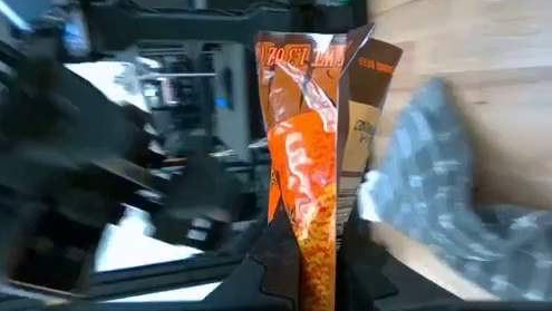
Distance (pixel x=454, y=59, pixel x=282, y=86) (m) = 0.356
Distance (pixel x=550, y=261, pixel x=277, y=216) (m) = 0.290
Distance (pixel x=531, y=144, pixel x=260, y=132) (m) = 0.661
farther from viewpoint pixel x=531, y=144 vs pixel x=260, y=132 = pixel x=260, y=132
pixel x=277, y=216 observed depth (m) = 0.097
